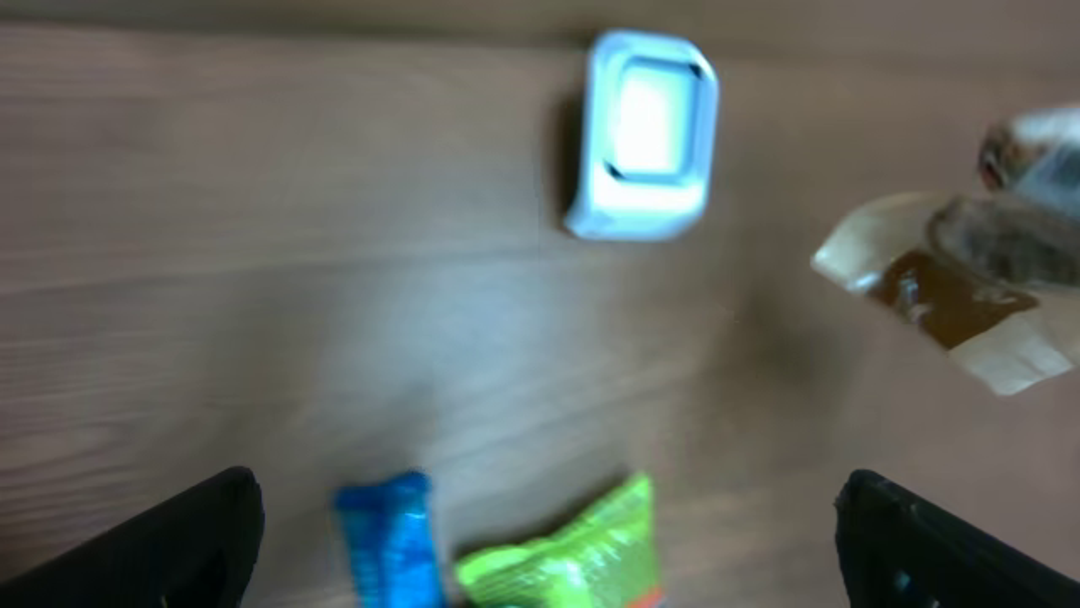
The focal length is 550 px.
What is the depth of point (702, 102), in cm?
37.8
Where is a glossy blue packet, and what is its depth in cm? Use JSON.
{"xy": [380, 509], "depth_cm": 34.3}
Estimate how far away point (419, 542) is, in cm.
33.9
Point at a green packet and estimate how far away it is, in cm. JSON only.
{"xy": [583, 568], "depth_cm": 36.4}
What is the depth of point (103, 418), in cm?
32.8
